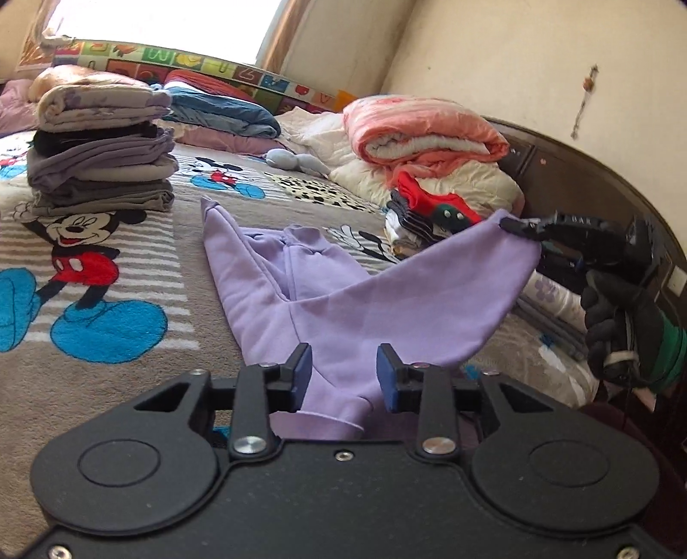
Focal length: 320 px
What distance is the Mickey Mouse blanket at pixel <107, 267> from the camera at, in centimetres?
The Mickey Mouse blanket at pixel <107, 267> has a depth from the camera of 28.2 cm.
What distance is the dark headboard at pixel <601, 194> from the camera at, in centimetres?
The dark headboard at pixel <601, 194> has a depth from the camera of 88.7 cm.
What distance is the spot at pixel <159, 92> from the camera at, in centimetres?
The spot at pixel <159, 92> has a depth from the camera of 40.7 cm.
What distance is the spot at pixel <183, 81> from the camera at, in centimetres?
The spot at pixel <183, 81> has a depth from the camera of 112.3 cm.
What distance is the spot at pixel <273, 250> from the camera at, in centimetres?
The spot at pixel <273, 250> has a depth from the camera of 44.3 cm.
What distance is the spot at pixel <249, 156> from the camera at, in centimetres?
The spot at pixel <249, 156> has a depth from the camera of 115.8 cm.
